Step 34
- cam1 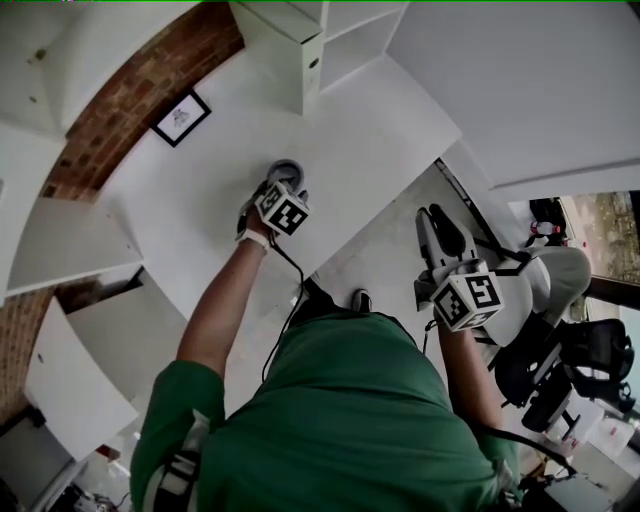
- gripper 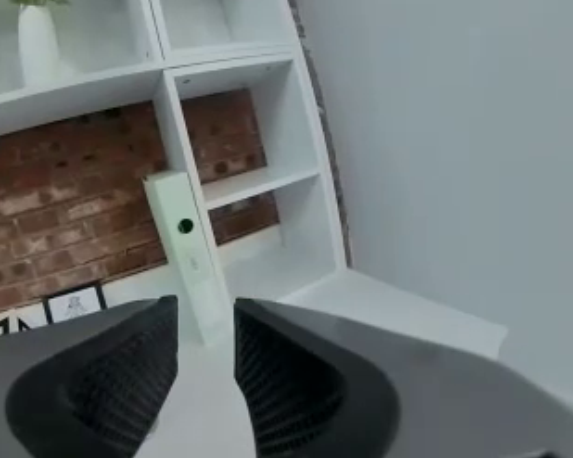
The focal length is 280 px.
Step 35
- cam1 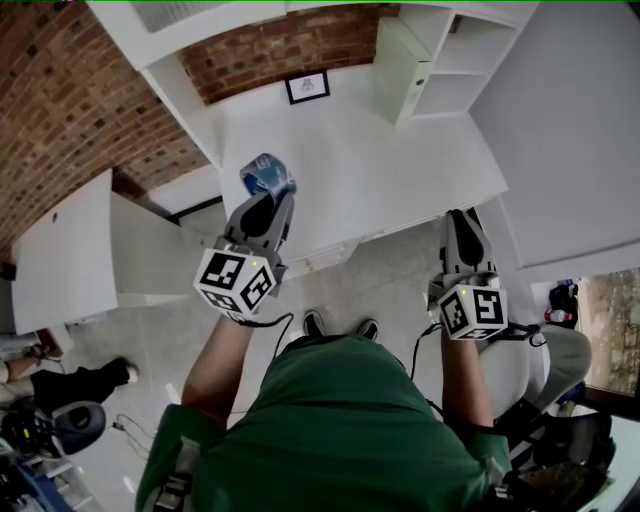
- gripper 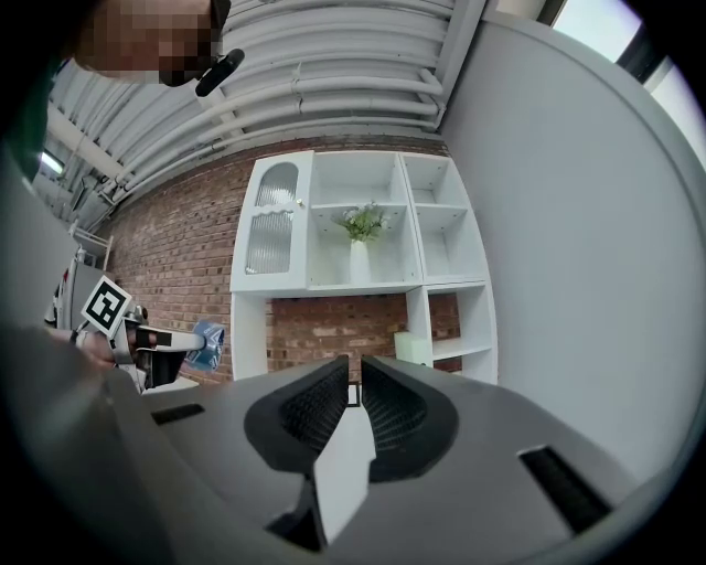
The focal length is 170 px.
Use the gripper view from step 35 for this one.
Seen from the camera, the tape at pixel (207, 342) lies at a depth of 23 centimeters.
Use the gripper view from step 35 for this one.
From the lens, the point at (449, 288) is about 58 centimeters away.
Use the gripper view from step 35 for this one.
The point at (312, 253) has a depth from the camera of 66 centimeters.
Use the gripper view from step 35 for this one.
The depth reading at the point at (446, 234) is 85 centimeters.
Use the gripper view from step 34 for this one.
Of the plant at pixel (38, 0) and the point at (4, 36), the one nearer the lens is the plant at pixel (38, 0).
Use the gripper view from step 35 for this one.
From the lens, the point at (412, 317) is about 71 centimeters away.
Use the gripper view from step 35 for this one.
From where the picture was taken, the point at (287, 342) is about 83 centimeters away.
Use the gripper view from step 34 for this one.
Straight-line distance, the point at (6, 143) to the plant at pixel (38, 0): 40 centimeters.
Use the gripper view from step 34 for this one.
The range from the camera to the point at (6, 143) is 46 centimeters.
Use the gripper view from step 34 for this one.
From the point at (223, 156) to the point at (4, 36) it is 70 centimeters.
